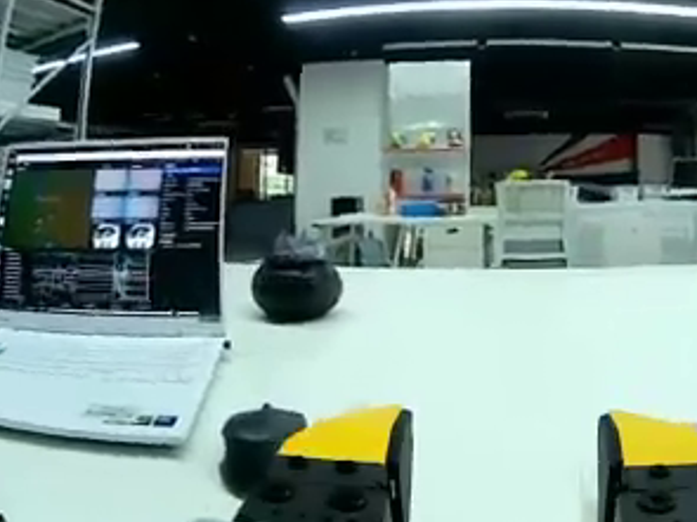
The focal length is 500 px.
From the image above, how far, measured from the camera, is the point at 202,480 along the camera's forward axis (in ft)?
0.994

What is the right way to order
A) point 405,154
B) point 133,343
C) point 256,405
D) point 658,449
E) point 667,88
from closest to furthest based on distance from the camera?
point 658,449, point 256,405, point 133,343, point 405,154, point 667,88

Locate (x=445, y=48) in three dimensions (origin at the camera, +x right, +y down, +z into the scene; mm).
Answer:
(966, -2257, 4910)

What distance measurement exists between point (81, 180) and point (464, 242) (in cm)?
278.6

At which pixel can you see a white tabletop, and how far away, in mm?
(643, 350), 481 mm

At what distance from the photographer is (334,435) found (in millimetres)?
103

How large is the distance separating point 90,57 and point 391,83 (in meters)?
2.748

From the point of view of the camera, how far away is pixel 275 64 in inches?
219.35

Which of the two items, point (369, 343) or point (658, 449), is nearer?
point (658, 449)

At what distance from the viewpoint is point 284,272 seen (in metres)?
0.718

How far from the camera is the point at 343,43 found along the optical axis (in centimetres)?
489.6

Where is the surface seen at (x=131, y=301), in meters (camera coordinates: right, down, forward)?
(-0.261, 0.054, 0.553)

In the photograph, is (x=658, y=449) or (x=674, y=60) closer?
(x=658, y=449)

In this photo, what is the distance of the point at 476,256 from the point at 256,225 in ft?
9.624

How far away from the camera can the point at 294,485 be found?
85 mm

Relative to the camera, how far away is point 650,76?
450.4 centimetres

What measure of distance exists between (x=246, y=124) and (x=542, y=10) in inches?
138.29

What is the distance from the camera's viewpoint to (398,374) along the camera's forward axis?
495mm
